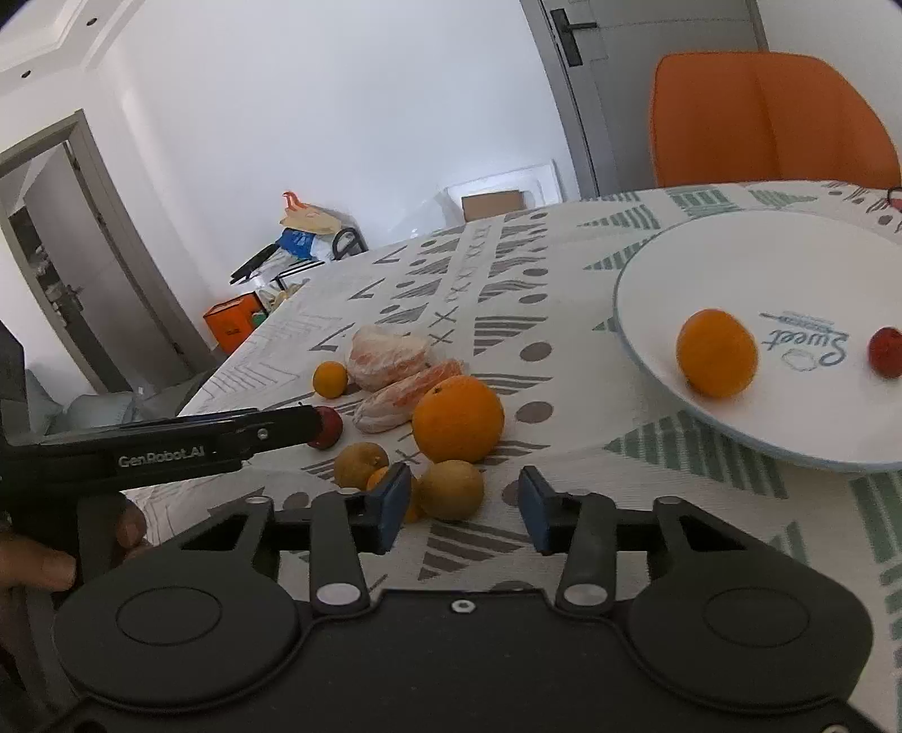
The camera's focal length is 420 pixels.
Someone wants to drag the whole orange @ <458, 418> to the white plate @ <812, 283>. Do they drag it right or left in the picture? right
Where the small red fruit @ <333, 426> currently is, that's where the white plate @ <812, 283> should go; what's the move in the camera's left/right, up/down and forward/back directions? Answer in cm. 28.0 cm to the left, then 8.3 cm down, then 5.0 cm forward
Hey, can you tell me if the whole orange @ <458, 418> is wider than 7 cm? no
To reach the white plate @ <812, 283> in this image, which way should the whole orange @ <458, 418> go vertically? up
